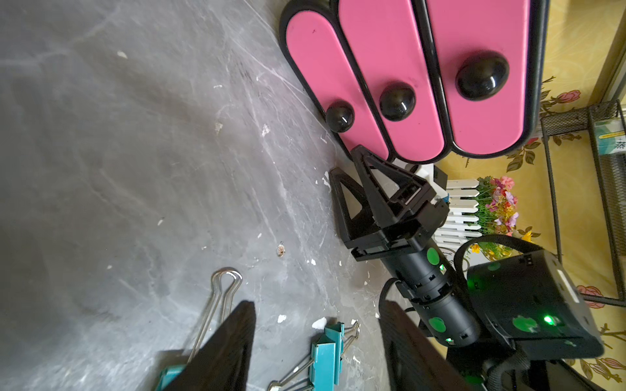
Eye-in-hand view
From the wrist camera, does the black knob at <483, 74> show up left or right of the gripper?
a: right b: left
a
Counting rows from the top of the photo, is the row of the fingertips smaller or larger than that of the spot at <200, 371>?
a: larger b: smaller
b
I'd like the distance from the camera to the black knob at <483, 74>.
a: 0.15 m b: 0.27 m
a
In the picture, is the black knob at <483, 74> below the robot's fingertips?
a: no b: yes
a
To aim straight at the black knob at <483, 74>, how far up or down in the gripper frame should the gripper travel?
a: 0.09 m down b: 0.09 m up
b
